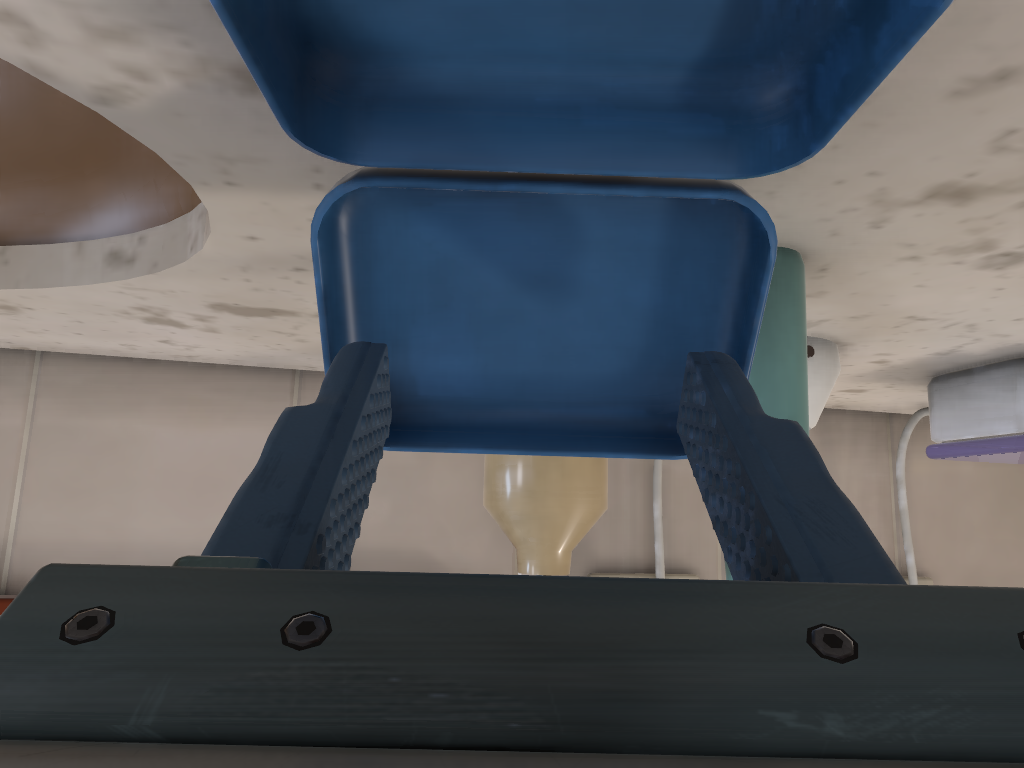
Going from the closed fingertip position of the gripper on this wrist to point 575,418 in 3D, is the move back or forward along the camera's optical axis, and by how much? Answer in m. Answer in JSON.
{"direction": "forward", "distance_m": 0.027}

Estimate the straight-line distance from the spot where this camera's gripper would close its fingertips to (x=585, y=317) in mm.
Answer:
25

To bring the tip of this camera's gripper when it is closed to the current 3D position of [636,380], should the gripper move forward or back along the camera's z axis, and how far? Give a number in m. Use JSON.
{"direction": "forward", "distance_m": 0.023}

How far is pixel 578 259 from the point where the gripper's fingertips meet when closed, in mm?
32

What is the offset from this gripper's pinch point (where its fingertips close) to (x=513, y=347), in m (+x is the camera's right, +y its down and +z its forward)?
(-0.005, -0.010, 0.018)

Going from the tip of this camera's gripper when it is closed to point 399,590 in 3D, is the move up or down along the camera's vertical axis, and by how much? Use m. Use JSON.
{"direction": "down", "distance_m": 0.021}

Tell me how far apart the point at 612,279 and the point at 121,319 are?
288mm

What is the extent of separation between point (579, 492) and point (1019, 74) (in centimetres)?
26.0

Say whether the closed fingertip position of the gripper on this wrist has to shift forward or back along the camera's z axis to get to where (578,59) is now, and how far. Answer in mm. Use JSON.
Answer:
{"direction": "back", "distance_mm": 22}

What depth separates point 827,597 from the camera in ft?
0.246

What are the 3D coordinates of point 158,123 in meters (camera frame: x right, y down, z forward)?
(-0.085, -0.062, 0.174)

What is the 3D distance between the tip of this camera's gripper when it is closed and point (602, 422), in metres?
0.034

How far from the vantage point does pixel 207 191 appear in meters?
0.211

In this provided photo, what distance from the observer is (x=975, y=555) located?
0.587 meters

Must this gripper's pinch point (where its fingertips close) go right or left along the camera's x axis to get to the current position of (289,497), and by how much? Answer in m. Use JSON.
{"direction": "left", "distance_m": 0.038}

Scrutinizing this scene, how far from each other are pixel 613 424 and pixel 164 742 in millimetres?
142

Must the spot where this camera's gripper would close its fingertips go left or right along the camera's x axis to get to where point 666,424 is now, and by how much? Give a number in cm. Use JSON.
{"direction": "right", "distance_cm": 3.5}

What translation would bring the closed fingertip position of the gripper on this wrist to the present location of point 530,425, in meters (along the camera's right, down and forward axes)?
(-0.001, 0.010, 0.026)

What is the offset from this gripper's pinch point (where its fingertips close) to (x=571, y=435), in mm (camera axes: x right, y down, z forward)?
(10, 13, 23)

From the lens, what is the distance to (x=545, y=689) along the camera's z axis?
6.4 centimetres
